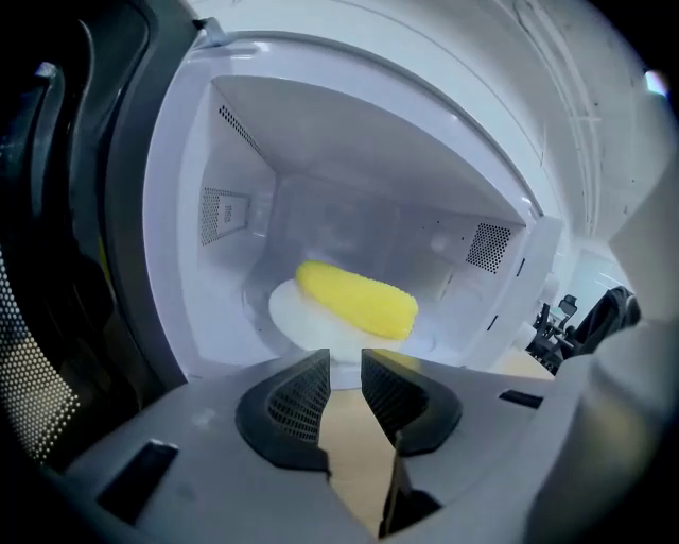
pixel x=445, y=227 ↔ pixel x=477, y=298 distance (m): 0.123
far object pixel x=385, y=251 vs pixel x=388, y=367: pixel x=385, y=251
far object pixel x=477, y=298 vs pixel x=439, y=249: pixel x=439, y=249
lens-to-pixel x=445, y=227 distance (m): 0.224
